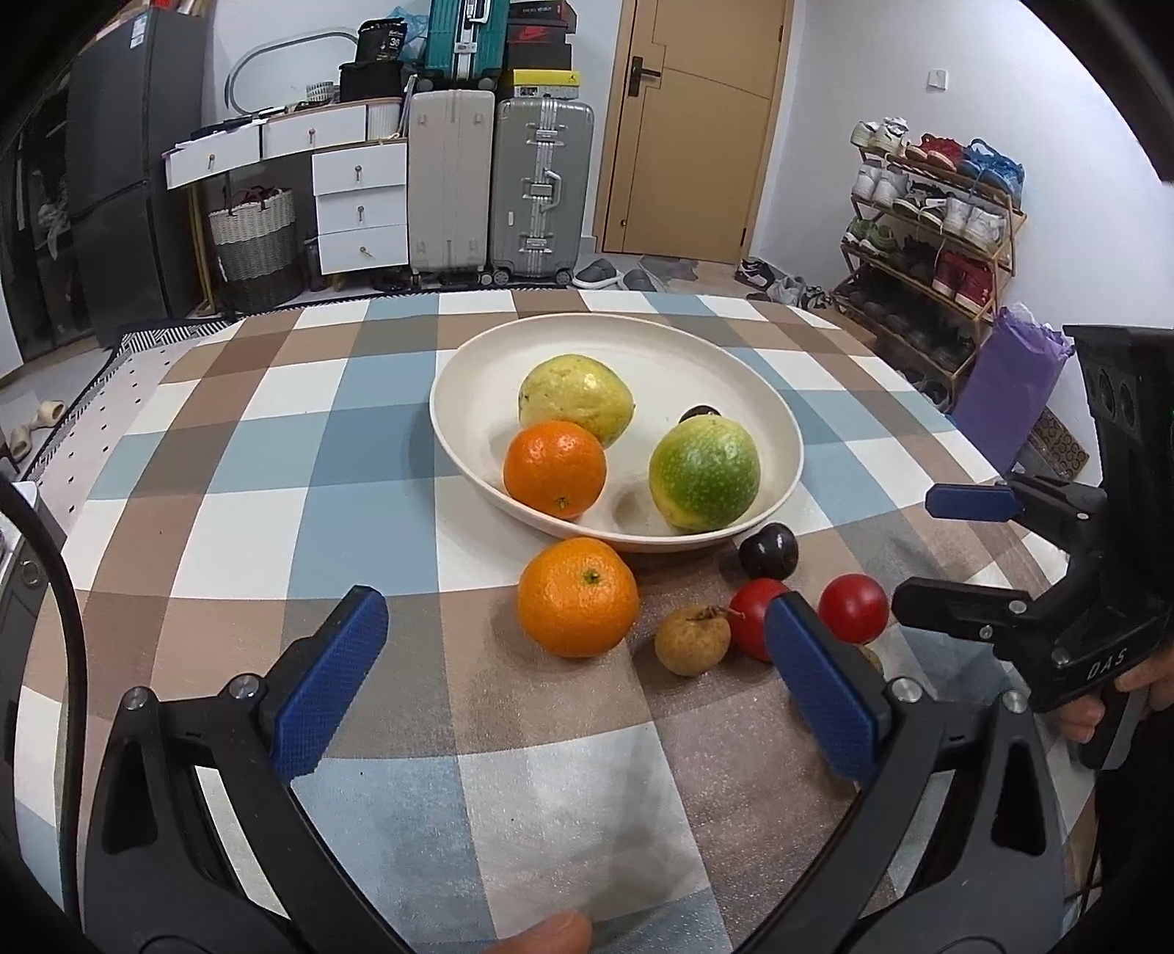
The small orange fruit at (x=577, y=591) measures 0.039 m across.
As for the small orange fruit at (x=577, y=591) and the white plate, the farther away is the white plate.
